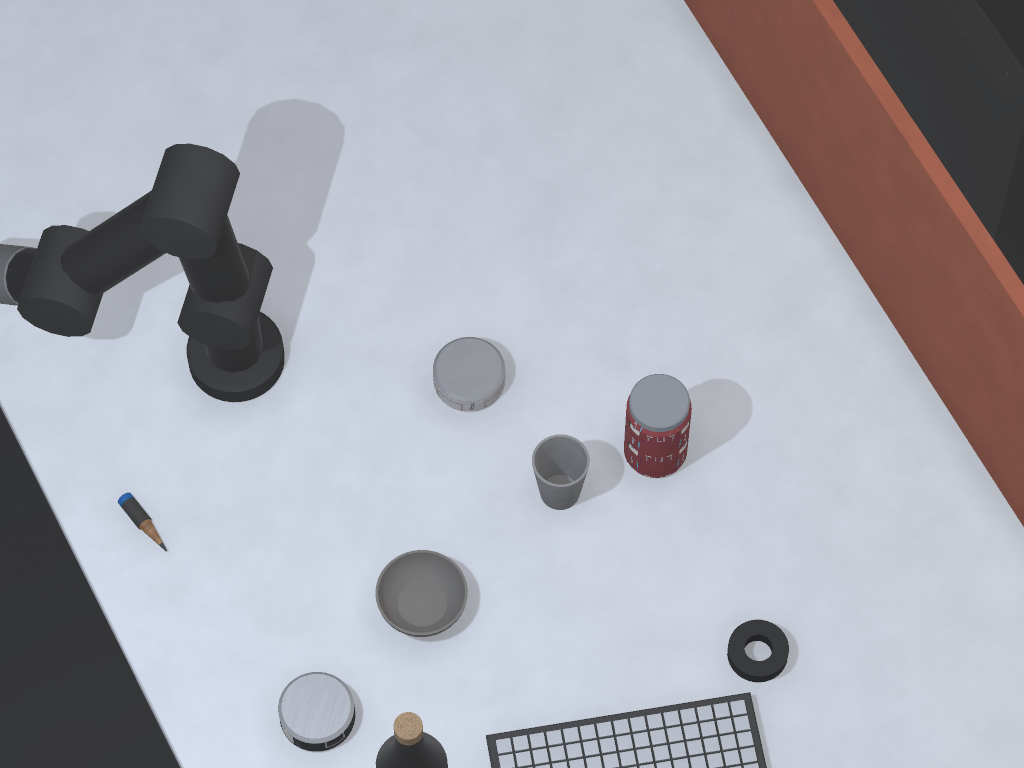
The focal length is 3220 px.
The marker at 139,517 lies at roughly 3.71 m from the camera.
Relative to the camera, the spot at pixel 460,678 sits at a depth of 3.64 m.
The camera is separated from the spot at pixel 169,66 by 4.00 m.
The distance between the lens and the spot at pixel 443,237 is 3.89 m.
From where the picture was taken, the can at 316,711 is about 3.58 m away.
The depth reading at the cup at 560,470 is 3.74 m.
